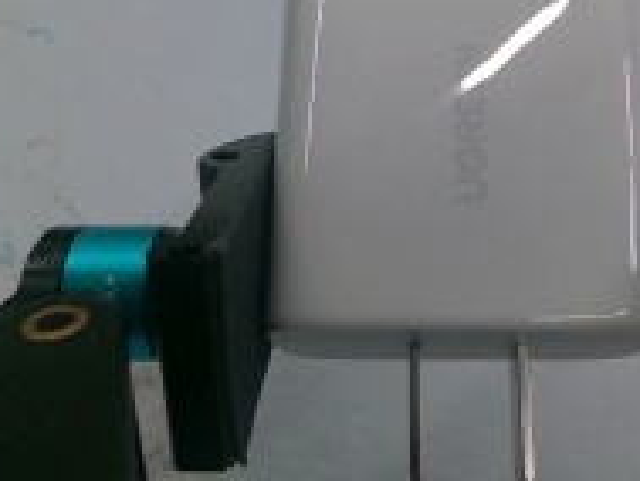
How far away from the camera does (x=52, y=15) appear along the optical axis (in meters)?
0.20

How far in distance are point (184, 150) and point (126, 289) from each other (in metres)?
0.10

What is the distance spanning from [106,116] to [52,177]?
0.02 metres

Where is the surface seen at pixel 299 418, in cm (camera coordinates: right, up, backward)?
(-0.4, -3.5, -15.1)

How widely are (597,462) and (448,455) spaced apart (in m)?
0.03

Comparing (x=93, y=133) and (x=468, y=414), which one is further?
(x=93, y=133)

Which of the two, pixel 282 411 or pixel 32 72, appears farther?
pixel 32 72

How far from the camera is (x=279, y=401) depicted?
0.15 m

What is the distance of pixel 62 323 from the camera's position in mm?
74

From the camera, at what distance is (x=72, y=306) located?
7.6 centimetres

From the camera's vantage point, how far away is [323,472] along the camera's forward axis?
146mm

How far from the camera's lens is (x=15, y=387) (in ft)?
0.21

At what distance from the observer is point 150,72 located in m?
0.19

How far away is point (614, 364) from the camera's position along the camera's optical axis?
0.494 ft

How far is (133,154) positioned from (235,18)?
0.155ft

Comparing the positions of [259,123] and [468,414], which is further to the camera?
[259,123]

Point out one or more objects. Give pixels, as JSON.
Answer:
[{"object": "white UGREEN charger", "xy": [462, 160]}]

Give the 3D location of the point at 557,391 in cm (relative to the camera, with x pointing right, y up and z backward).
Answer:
(4.9, -3.1, -14.9)
